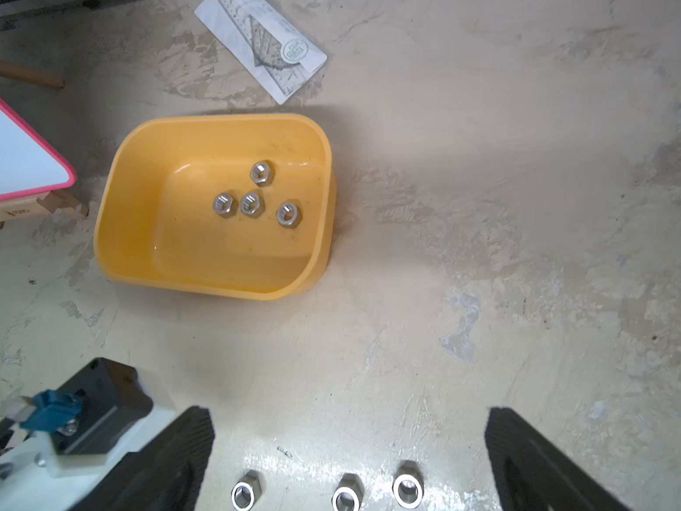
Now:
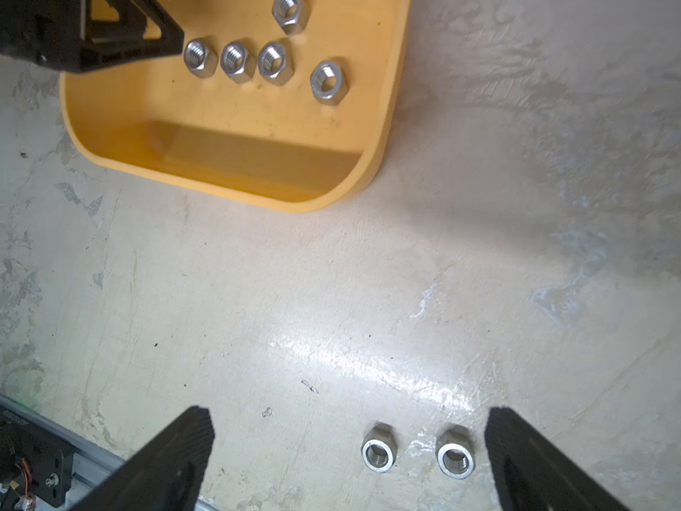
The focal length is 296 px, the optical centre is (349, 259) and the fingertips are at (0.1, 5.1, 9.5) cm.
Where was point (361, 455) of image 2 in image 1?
[332, 507]
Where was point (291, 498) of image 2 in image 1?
out of view
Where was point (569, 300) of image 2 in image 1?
[463, 342]
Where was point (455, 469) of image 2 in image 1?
[409, 500]
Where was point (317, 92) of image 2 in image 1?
[281, 221]
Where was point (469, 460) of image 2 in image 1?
[418, 489]
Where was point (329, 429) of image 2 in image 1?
[303, 491]
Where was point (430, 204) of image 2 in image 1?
[364, 287]
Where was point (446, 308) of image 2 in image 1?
[385, 361]
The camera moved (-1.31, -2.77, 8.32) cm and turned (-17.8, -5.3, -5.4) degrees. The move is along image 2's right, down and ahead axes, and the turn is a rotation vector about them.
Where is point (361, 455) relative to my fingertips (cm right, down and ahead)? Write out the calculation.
Match in image 1: (332, 507)
Lens distortion: small
With the camera's turn undone = (332, 507) rotated by (17.8, 5.3, 5.4) degrees = (345, 378)
Parallax in y = 378 - 455 = -77 px
Pixels from centre = 378 - 259 = 119 px
Depth = (focal length × move down - pixels from centre × move ahead) / parallax = (296 × (-2.77) - 119 × 8.32) / (-77) = (-819.92 - 990.08) / (-77) = -1810 / (-77) = 23.5 cm
Right of the camera ≈ 1.0 cm
Down from the camera ≈ 14.6 cm
From the fingertips = (right, down, depth) - fingertips = (1.0, 14.6, 23.5) - (0.1, 5.1, 9.5) = (0.9, 9.5, 14.0) cm
Would closing now pinch that exact spot? no
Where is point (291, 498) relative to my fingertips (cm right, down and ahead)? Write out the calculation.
Match in image 1: out of view, so can't triangulate
Depth ≈ 26.0 cm
Right of the camera ≈ -5.1 cm
Down from the camera ≈ 19.6 cm
From the fingertips = (right, down, depth) - fingertips = (-5.1, 19.6, 26.0) - (0.1, 5.1, 9.5) = (-5.2, 14.5, 16.5) cm
Would closing now pinch that exact spot? no
